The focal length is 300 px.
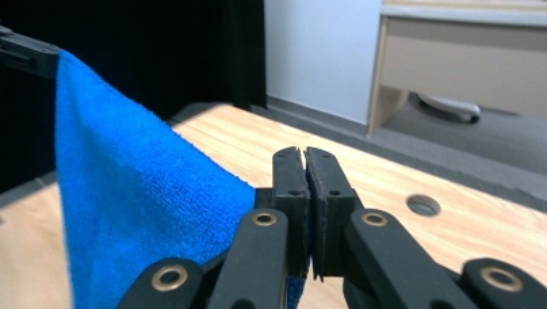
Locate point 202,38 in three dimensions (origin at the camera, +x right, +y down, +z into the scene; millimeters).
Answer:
(-418, -681, 1726)

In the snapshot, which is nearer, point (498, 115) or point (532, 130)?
point (532, 130)

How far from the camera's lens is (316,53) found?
1.715 m

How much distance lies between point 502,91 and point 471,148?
420mm

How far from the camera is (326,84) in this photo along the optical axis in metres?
1.771

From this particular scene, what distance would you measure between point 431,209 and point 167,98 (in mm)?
1552

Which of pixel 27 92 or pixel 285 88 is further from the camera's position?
pixel 285 88

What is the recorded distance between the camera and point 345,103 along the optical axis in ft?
5.737

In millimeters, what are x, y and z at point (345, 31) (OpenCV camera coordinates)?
(383, -648, 1543)

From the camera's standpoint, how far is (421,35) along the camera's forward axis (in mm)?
1330

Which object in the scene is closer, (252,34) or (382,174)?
(382,174)

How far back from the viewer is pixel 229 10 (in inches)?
60.43

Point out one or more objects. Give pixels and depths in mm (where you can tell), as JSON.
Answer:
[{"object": "desk", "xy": [410, 180], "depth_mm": 504}, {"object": "towel", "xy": [138, 209]}]

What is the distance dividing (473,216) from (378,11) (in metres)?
1.257

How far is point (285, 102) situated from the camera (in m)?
2.017

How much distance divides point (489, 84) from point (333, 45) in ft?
2.515

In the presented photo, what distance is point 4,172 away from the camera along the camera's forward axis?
131.2 centimetres

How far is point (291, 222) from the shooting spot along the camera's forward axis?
0.256 feet
